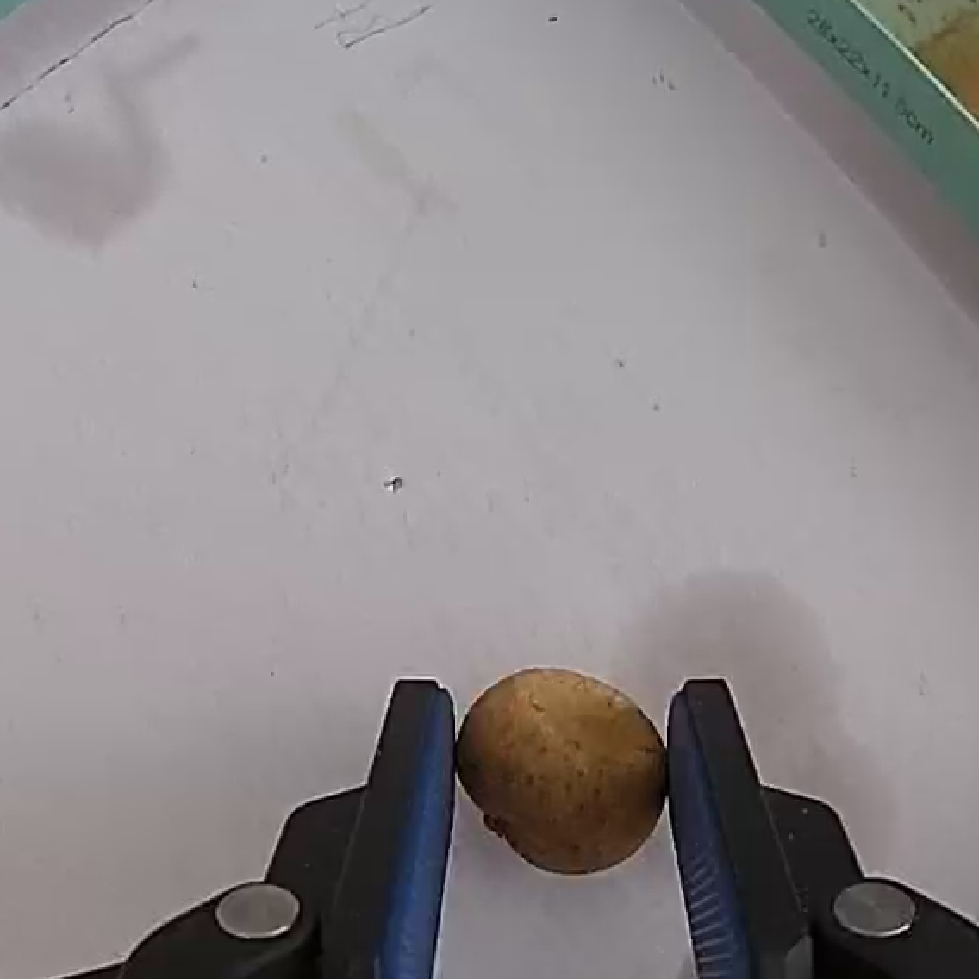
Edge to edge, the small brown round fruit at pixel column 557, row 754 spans 2.5 centimetres.
